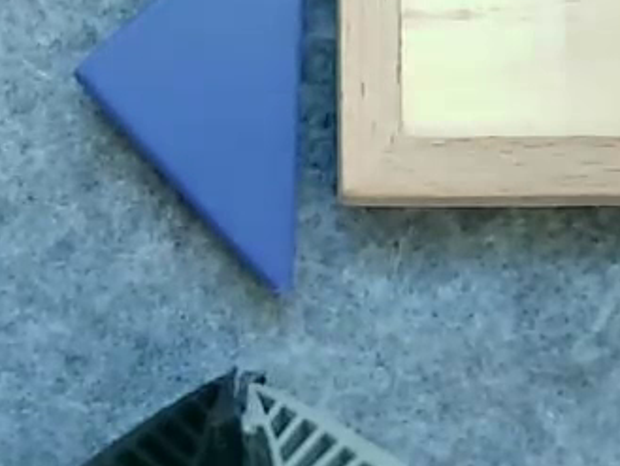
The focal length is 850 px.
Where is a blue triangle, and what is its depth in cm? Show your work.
Pixel: (215, 131)
Opposite edges: (76, 75), (298, 82)
Apparent size = √((298 - 76)² + (82 - 75)²) = 222 px
Real size ≈ 3.3 cm
Distance from the camera = focal length · real size / apparent size = 850 · 3.3 / 222 = 12.6 cm
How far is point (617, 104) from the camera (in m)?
0.135
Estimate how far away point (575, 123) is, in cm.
13.4
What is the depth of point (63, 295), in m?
0.134
